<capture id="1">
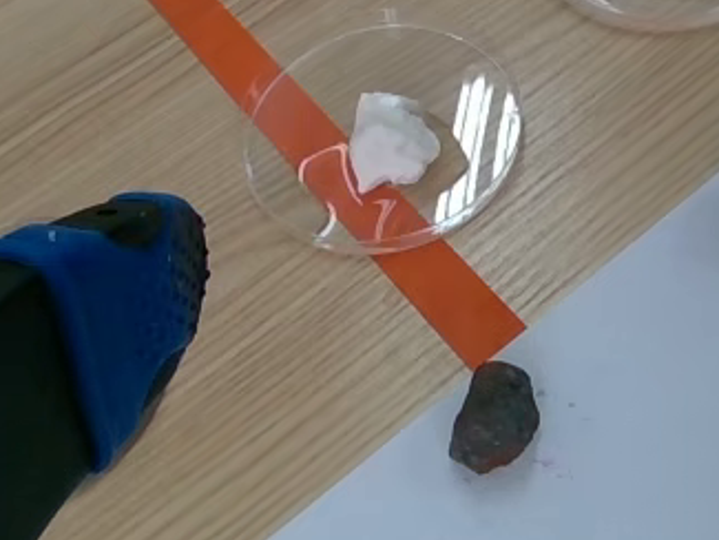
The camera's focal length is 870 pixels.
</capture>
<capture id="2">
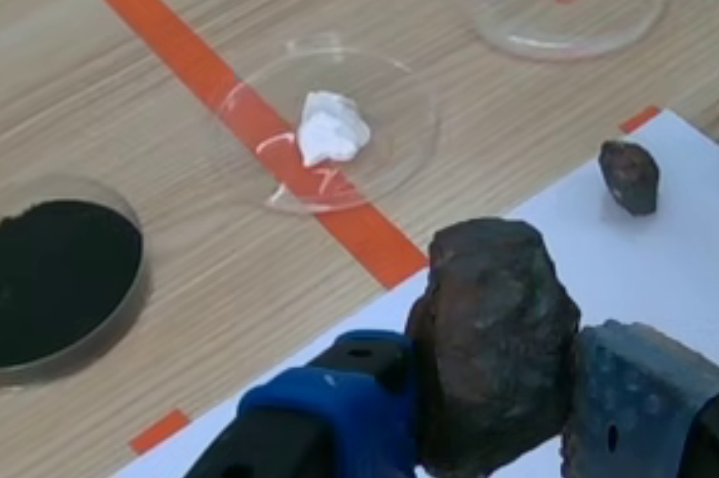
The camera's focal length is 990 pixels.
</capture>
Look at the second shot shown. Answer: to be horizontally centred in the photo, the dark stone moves left.
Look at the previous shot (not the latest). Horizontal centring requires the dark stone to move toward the left.
